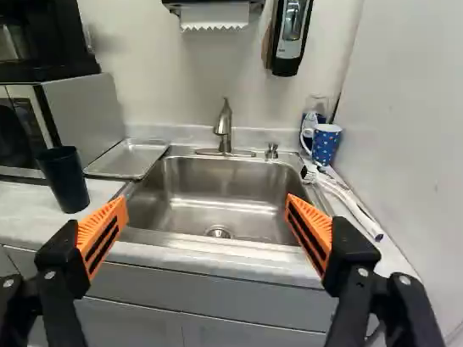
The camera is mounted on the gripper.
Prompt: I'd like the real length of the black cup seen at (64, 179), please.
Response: 0.177 metres

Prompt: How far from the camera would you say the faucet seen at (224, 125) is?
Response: 0.801 metres

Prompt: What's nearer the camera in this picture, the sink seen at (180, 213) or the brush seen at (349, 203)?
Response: the brush

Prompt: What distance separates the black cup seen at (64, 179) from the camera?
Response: 0.500 metres

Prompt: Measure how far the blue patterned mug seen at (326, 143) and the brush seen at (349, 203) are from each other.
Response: 0.249 metres

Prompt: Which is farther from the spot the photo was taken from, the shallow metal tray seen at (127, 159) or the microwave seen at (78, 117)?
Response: the shallow metal tray

